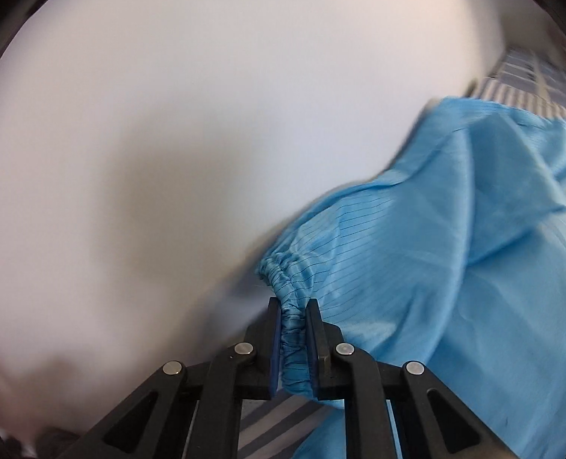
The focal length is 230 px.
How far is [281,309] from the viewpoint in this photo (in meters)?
0.10

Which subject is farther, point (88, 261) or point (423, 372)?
point (88, 261)

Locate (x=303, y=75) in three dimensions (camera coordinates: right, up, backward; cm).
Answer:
(1.6, 12.4, -15.7)

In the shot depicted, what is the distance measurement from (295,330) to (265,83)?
0.16 metres

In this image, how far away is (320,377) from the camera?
60 millimetres

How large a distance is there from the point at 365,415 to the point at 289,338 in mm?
58

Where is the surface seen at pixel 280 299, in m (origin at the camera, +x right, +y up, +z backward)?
(-0.001, -0.033, -0.105)

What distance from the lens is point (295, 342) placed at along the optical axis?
0.310ft

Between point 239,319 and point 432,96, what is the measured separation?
34.2 centimetres

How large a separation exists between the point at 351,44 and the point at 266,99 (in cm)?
11.4

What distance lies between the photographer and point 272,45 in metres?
0.14

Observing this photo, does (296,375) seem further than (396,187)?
No

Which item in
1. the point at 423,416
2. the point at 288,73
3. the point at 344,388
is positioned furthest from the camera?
the point at 288,73

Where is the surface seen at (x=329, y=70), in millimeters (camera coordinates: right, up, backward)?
(39, 137, -163)

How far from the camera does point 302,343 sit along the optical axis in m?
0.09

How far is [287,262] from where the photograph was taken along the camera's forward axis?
0.12 m

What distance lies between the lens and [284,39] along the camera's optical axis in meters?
0.14

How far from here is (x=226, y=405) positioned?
4.4cm

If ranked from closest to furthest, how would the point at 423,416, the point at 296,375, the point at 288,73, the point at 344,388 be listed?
the point at 423,416 < the point at 344,388 < the point at 296,375 < the point at 288,73

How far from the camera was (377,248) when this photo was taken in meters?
0.14

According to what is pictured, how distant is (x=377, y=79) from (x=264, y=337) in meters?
0.24

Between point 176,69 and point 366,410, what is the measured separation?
0.628ft

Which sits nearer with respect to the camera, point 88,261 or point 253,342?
point 253,342
